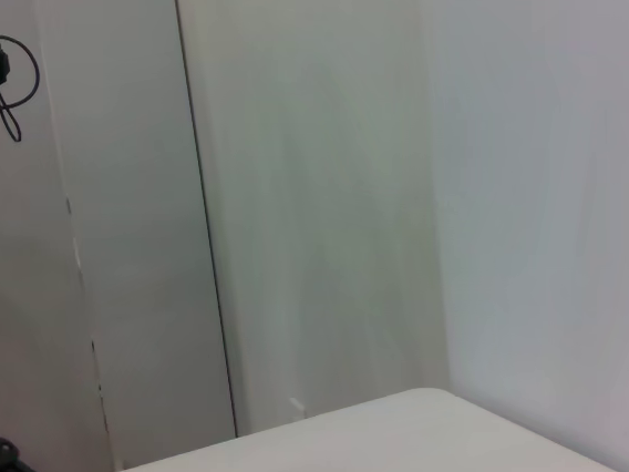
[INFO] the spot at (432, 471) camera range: 56.8 centimetres
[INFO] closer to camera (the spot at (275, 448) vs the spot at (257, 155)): The spot at (275, 448)
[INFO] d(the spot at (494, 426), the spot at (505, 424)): 1.0 centimetres
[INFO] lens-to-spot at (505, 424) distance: 63.6 centimetres
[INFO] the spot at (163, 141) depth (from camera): 190.7 centimetres
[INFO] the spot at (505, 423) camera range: 63.9 centimetres
